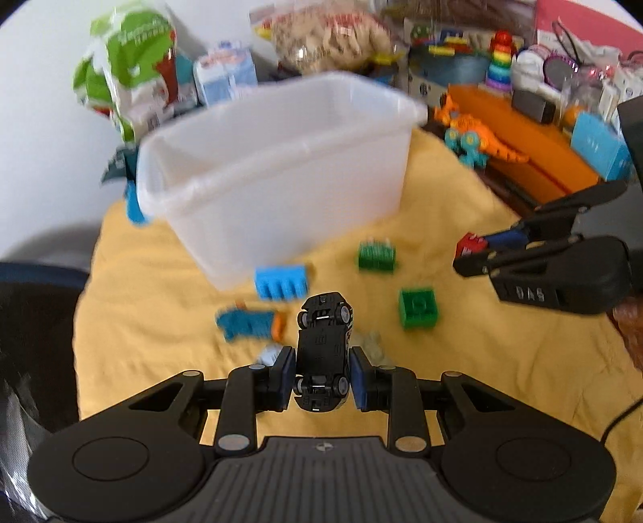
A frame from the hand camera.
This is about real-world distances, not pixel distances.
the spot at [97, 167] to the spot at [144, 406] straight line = 74 cm.
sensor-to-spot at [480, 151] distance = 39 cm.
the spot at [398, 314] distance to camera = 26 cm.
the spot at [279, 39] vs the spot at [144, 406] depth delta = 36 cm.
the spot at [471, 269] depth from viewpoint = 20 cm.
